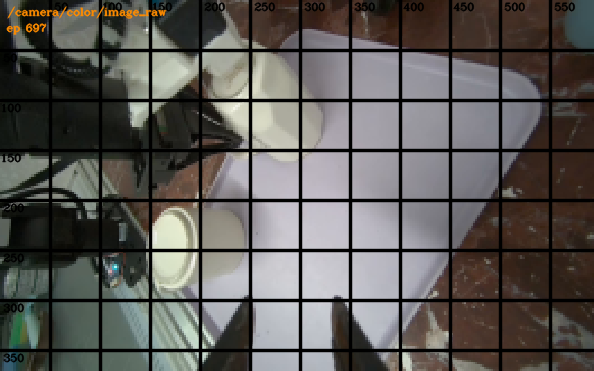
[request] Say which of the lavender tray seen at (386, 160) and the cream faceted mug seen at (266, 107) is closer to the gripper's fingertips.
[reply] cream faceted mug
